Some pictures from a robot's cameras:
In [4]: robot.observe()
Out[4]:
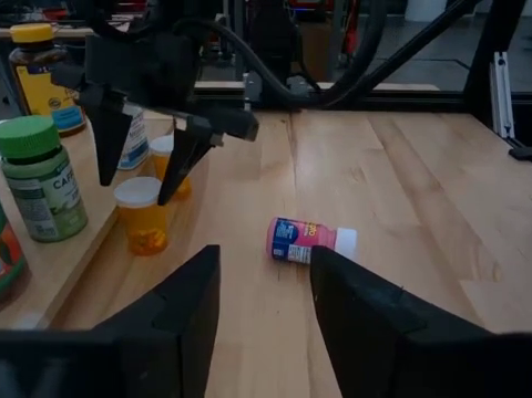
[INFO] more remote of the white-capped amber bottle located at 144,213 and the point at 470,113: the point at 470,113
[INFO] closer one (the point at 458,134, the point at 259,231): the point at 259,231
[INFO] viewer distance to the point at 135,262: 33.1 centimetres
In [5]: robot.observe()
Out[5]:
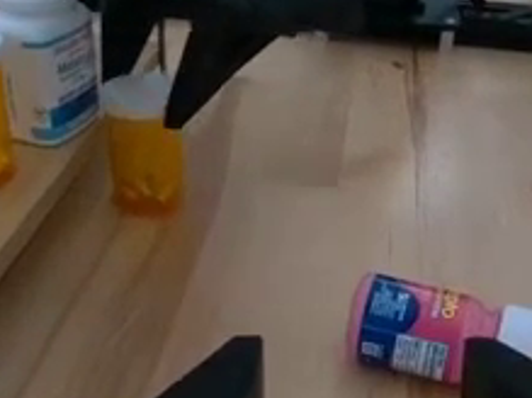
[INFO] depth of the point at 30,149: 40.0 centimetres
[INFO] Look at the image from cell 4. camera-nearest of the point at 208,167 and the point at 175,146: the point at 175,146
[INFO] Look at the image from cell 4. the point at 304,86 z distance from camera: 69.2 centimetres
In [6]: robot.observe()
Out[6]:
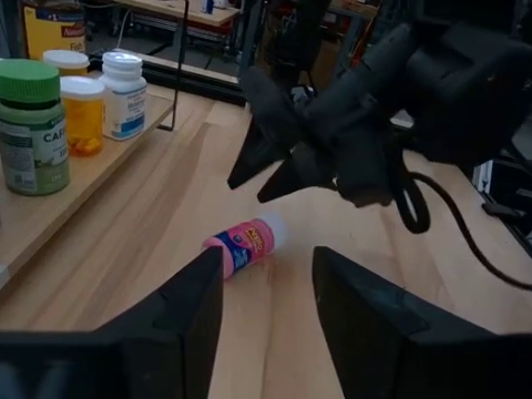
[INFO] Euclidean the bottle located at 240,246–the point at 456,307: 22.7 centimetres
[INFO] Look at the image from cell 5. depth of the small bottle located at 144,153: 41.1 centimetres
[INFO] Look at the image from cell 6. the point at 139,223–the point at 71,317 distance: 11.8 centimetres
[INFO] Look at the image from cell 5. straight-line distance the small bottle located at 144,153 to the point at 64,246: 6.2 centimetres
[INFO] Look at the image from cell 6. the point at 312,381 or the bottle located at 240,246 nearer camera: the point at 312,381
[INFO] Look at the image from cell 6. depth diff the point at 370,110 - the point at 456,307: -9.1 centimetres
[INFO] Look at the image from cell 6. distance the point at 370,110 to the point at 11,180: 27.8 centimetres
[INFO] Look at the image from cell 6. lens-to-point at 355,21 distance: 245.6 centimetres
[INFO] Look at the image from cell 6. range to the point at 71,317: 24.4 centimetres
